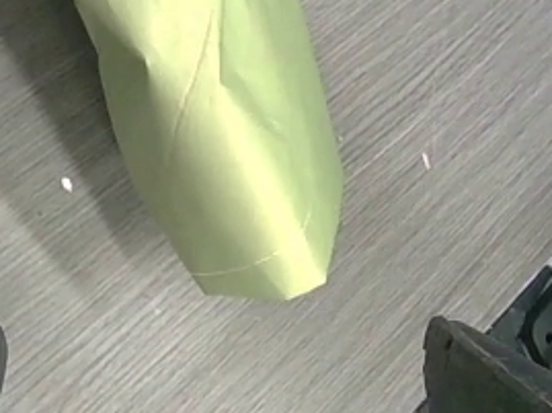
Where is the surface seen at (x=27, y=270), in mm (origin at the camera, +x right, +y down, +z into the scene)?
(-94, 24, 298)

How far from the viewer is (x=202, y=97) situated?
0.232 m

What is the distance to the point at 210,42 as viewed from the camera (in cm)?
23.3

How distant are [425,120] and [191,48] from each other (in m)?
0.207

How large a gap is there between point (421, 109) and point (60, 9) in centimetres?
18.8

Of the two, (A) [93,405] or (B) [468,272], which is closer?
(A) [93,405]

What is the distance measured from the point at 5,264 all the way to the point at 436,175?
220mm

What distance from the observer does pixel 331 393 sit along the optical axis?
0.373m

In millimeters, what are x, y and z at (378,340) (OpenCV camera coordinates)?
(49, 64, 390)

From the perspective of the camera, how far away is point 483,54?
0.435 meters

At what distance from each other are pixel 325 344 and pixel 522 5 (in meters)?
0.222

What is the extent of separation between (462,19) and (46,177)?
239mm

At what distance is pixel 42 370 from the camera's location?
29.9 centimetres

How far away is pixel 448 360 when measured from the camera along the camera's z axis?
0.439 feet

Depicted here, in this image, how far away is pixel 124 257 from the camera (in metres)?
0.319

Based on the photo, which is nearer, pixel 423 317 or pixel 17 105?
pixel 17 105

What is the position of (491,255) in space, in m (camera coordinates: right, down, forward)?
(0.114, 0.026, 0.434)

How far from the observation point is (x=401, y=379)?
15.64 inches

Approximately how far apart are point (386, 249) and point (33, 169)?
6.93 inches

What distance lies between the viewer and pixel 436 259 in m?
0.412
